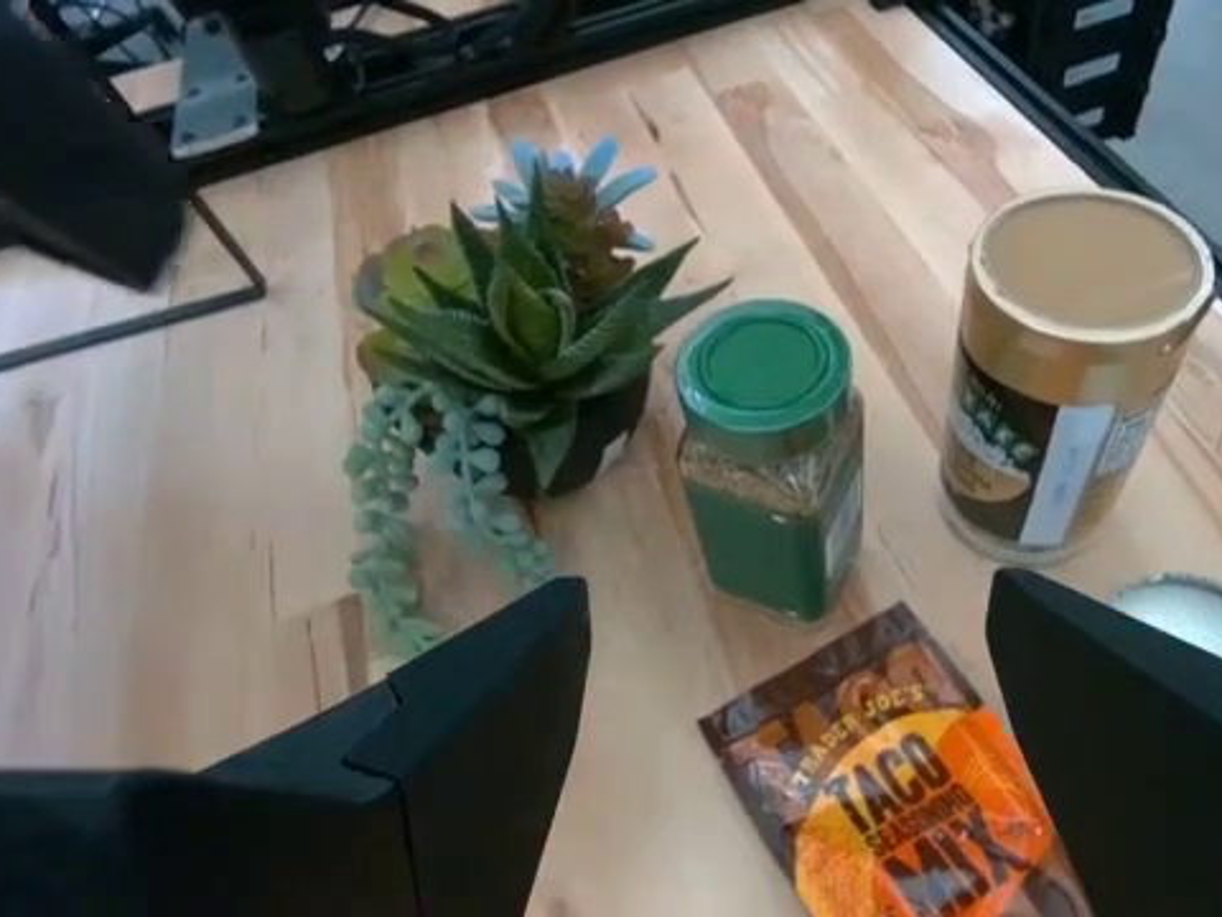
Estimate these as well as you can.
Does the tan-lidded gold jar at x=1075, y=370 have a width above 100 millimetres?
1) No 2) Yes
1
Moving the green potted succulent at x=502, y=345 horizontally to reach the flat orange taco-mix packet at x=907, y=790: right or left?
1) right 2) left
1
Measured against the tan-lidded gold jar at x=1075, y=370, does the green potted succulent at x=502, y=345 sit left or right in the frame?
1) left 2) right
1
